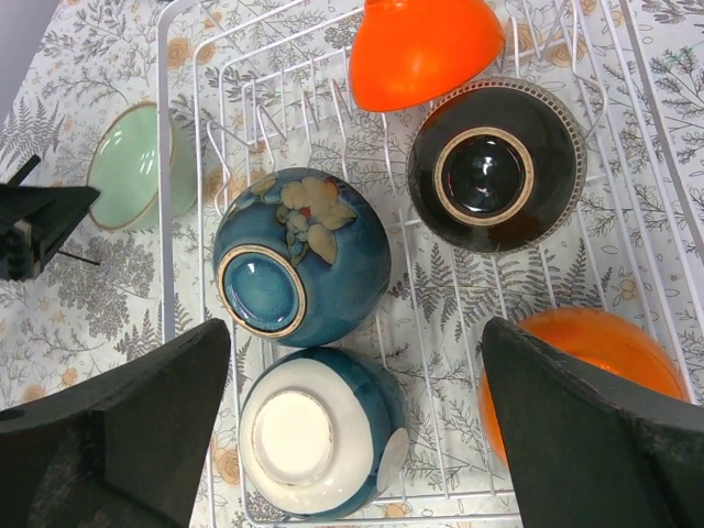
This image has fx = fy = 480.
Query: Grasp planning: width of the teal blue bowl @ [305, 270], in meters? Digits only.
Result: 0.111
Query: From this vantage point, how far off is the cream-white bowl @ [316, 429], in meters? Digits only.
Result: 0.281
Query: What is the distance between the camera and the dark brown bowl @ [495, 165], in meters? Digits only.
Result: 0.255
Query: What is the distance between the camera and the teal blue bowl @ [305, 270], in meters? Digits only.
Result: 0.270
